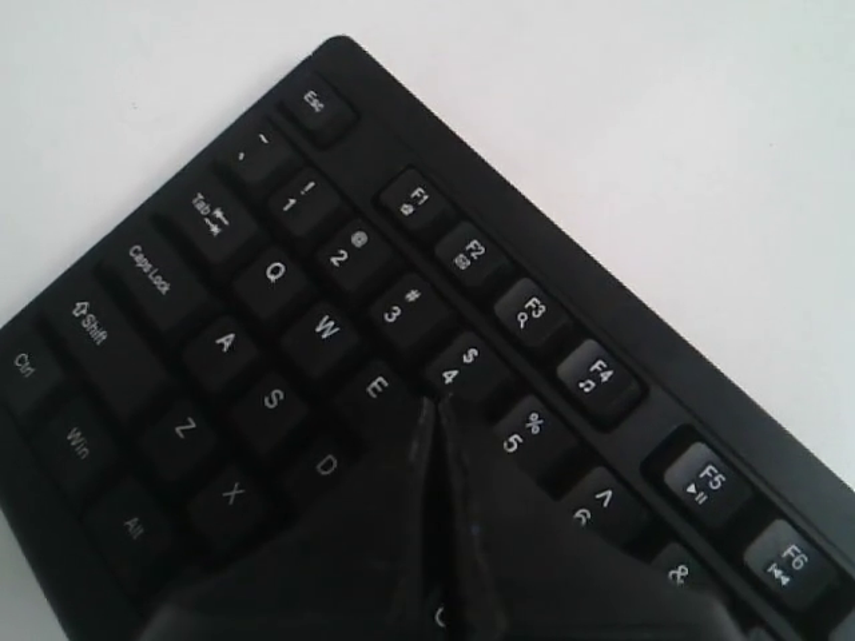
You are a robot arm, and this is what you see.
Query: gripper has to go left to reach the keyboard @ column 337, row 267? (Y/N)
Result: Y
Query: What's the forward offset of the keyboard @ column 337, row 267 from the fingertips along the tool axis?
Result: approx. 4.5 cm
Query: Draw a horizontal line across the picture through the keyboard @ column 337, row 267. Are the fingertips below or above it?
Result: below
